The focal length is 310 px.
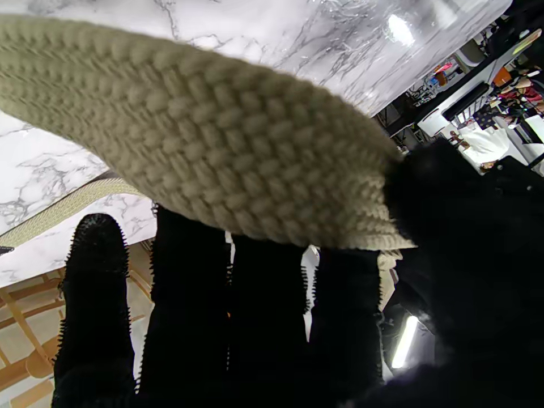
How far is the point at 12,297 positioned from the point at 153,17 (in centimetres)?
59.1

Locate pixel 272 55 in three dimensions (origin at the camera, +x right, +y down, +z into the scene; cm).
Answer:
(0.0, -14.2, 29.9)

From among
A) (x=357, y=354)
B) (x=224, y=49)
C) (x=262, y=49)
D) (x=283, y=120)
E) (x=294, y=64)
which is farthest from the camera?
(x=294, y=64)

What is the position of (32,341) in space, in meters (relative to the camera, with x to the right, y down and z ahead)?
(-0.419, 0.241, 0.507)

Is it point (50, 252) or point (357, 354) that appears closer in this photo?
point (357, 354)

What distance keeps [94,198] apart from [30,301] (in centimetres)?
39.6

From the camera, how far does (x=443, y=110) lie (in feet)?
2.651

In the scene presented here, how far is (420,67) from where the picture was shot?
0.633 m

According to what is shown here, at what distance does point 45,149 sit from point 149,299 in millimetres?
619

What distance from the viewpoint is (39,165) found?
0.237 m

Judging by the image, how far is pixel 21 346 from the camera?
0.489m

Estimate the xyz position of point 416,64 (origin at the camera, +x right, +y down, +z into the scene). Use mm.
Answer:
(272, -263, 606)

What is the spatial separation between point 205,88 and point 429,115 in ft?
2.822

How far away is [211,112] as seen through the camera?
67mm

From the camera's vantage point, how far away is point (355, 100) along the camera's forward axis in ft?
1.910

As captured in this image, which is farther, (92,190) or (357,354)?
(92,190)

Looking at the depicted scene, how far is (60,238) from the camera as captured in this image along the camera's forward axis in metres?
0.373

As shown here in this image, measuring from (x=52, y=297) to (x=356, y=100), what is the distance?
2.283 feet

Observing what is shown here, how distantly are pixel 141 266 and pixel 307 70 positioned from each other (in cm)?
67.2

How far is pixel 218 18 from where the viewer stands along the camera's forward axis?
0.712ft

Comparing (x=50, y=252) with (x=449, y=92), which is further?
(x=449, y=92)

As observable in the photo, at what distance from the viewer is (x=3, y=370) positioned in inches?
17.79

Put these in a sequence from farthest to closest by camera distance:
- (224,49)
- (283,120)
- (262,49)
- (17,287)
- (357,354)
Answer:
(17,287)
(262,49)
(224,49)
(357,354)
(283,120)
